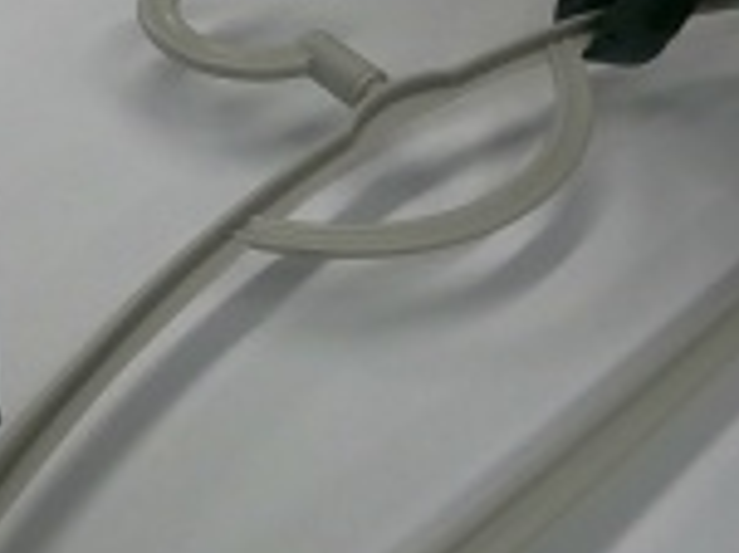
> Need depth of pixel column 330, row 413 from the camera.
232 mm, roughly.
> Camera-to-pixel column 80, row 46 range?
318 mm or so.
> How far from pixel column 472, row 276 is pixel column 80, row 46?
Roughly 143 mm.
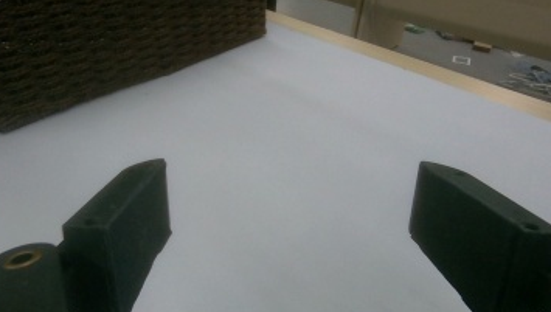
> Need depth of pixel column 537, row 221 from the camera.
71 mm, roughly.
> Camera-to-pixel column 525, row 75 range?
1940 mm or so.
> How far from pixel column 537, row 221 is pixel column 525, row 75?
Roughly 2345 mm.
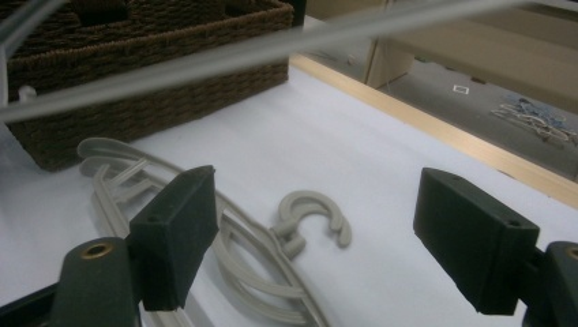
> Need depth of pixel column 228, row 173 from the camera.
348 mm, roughly.
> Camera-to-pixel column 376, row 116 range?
467 mm or so.
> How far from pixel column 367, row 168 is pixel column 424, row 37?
Roughly 1453 mm.
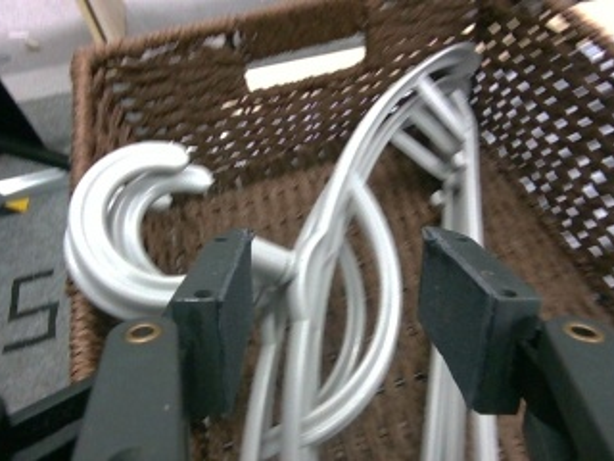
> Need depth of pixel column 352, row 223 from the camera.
287 mm, roughly.
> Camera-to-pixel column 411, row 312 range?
257 mm or so.
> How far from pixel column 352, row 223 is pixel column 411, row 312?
Roughly 71 mm.
